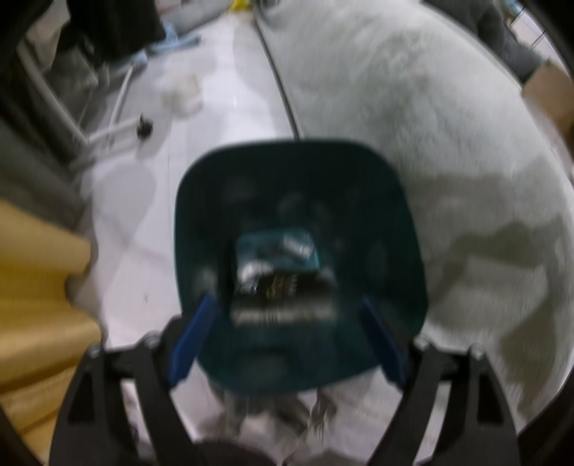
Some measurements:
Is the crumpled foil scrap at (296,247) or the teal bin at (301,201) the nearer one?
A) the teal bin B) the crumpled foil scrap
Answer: A
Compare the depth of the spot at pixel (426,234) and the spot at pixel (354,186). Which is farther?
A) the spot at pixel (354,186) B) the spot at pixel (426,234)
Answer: A
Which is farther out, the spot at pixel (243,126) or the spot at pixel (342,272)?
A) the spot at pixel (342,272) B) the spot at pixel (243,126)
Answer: B
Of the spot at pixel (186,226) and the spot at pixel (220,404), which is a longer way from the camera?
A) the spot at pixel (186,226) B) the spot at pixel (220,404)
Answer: B
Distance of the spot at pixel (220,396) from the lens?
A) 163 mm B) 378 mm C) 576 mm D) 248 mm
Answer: B
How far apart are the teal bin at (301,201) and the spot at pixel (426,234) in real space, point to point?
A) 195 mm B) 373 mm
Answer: A
